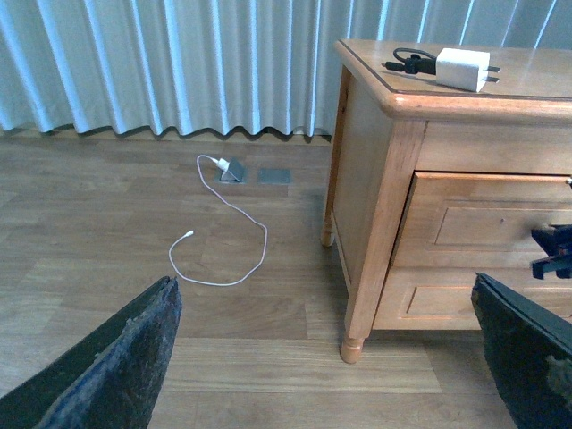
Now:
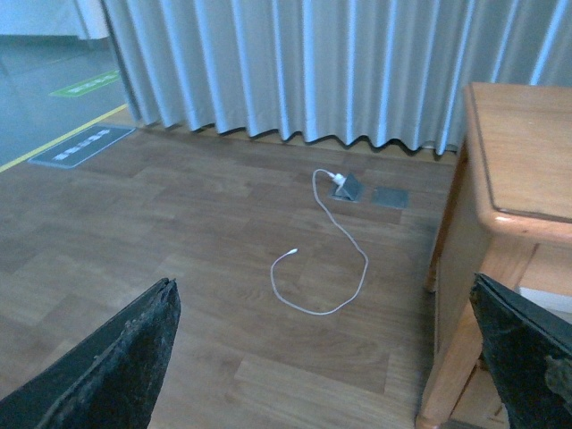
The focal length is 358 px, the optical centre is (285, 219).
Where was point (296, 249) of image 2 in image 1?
[192, 232]
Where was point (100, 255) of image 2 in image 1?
out of view
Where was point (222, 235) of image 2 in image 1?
[104, 231]
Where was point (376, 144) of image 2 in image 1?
[252, 131]
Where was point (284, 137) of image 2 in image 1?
[157, 131]
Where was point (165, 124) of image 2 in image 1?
[5, 127]
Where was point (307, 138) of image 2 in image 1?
[182, 132]
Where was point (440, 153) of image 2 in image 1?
[310, 135]
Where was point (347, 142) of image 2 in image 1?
[223, 132]
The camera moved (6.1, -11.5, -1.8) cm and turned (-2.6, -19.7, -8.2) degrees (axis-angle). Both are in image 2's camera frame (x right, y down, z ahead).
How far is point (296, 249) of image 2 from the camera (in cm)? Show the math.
In image 1: (192, 232)
Lens distortion: small
Corrected for the turn = (192, 232) rotated by (2.6, 19.7, 8.2) degrees = (317, 211)
Disparity in y = 211 − 249 = -38 px
Pixels from centre = 211 − 219 = -8 px
Depth = (focal length × move down − pixels from centre × move ahead) ÷ disparity = (358 × (-11.5) − (-8) × (-1.8)) ÷ (-38) = (-4117 − 14.4) ÷ (-38) = -4131.4 ÷ (-38) = 108.7 cm
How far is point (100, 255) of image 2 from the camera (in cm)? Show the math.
In image 1: out of view, so can't triangulate
Estimated depth ≈ 110.7 cm
